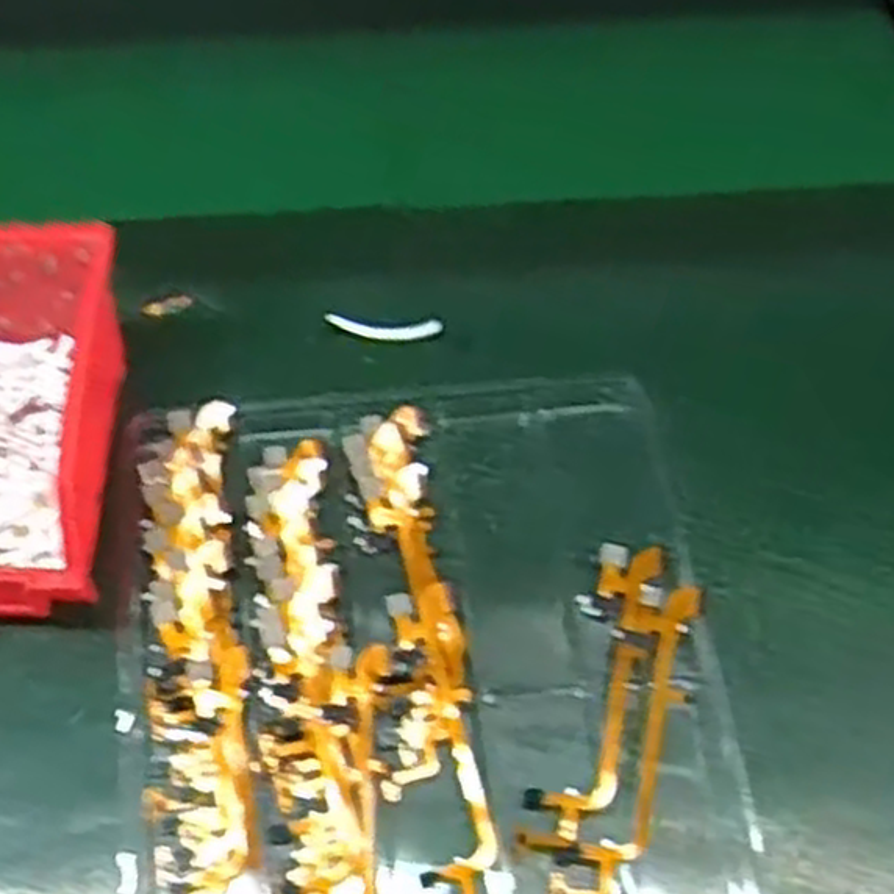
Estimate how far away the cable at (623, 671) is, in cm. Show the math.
Edges: (651, 546), (557, 848)
Physical size ≈ 11.6 cm
Size in pixels = √((651 - 557)² + (848 - 546)²) = 316 px
Focal length ≈ 1150 px
Distance = focal length × physical size / size in pixels = 1150 × 11.6 / 316 = 42.2 cm
